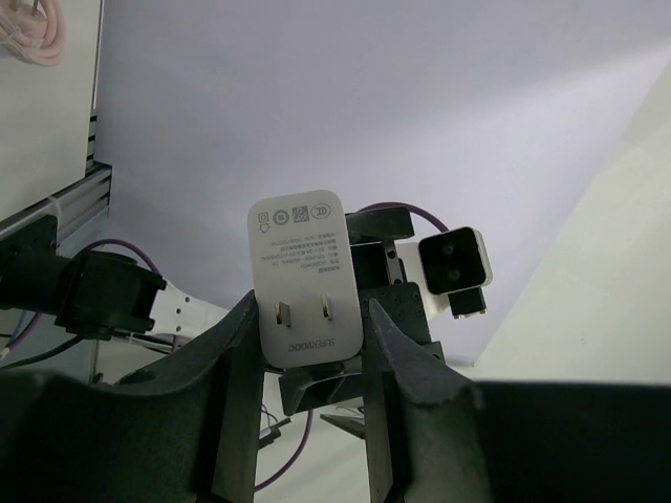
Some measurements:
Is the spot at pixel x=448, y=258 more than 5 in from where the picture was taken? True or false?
True.
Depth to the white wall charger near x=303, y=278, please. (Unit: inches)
5.1 in.
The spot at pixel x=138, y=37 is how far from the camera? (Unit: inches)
23.3 in.
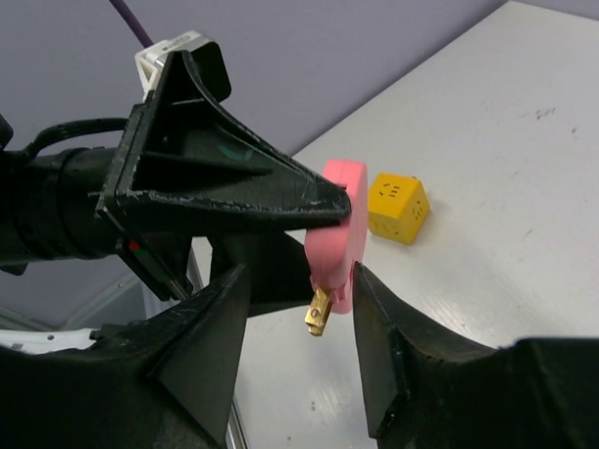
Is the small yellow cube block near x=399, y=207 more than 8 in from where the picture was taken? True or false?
True.
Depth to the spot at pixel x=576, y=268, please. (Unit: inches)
14.4 in.
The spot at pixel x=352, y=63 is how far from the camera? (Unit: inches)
24.9 in.
